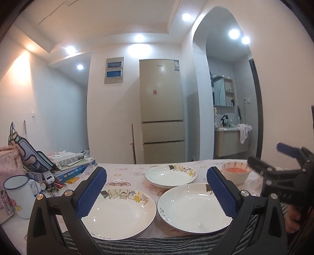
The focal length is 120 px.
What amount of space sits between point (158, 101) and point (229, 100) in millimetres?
1624

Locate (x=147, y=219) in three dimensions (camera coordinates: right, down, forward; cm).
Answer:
(-2.2, 20.4, 22.7)

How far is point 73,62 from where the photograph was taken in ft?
6.206

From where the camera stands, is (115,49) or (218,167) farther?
(115,49)

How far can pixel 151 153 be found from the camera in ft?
4.711

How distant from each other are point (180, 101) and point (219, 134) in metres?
0.810

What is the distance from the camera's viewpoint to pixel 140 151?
6.155 feet

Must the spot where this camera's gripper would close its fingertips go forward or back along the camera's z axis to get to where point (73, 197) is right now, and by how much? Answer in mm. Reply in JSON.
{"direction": "back", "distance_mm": 72}

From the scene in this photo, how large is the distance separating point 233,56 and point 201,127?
72.79 inches

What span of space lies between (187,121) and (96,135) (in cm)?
152.9

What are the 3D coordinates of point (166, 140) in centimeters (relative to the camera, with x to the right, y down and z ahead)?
(11.7, 10.3, 145.8)

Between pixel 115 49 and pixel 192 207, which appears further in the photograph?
pixel 115 49

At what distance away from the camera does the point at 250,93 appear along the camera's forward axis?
1717 millimetres

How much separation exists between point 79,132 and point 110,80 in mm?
2391

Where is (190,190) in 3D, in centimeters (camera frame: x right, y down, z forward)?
(10.2, 17.6, 32.5)

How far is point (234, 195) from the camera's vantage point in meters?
0.061

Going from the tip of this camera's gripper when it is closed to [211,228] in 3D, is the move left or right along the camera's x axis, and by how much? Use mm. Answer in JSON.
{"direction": "right", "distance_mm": 113}

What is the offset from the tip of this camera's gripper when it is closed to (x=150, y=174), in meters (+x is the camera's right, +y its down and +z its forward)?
(-0.024, 0.139, 0.346)

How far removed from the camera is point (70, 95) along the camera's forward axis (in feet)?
9.069

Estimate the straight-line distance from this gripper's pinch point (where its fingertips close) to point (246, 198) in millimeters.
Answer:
98

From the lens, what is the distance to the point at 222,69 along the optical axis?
6.678ft

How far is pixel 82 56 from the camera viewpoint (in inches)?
68.67

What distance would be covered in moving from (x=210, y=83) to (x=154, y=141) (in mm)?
1178

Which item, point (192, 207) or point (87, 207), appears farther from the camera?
point (192, 207)

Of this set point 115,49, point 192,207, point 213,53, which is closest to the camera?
point 192,207

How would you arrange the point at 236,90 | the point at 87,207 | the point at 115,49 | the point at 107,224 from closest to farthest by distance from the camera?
the point at 87,207, the point at 107,224, the point at 115,49, the point at 236,90

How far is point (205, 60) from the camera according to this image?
1.512m
